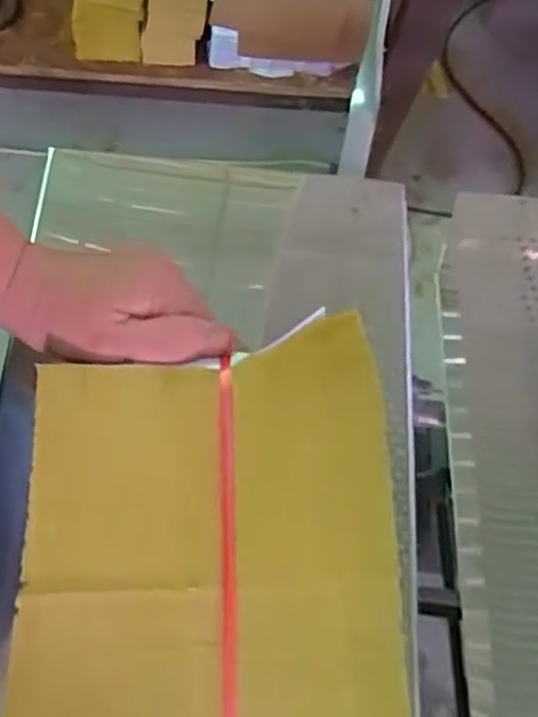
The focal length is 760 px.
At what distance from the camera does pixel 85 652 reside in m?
0.333

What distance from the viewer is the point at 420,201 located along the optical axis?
55.99 inches

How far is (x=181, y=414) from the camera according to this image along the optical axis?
356 mm

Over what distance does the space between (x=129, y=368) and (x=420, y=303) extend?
1.074 meters

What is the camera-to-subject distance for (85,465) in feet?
1.137

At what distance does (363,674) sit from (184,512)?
92mm

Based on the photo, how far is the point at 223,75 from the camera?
983 mm

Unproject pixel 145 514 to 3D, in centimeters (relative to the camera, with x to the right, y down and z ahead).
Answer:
(-5.6, 6.4, 34.7)

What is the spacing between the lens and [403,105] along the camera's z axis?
105.6 centimetres

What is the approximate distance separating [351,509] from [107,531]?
10.5 centimetres

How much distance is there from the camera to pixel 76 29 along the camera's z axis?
3.017 ft

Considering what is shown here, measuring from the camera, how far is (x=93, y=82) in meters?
0.982

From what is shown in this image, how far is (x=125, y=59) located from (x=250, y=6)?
20.6 centimetres

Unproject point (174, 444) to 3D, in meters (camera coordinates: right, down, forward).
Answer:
(-0.044, 0.036, 0.353)

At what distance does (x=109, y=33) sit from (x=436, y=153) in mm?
687

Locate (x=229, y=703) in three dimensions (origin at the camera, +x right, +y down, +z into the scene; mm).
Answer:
(-20, 131, 339)

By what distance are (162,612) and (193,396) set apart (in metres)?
0.088

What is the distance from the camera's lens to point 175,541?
0.348m
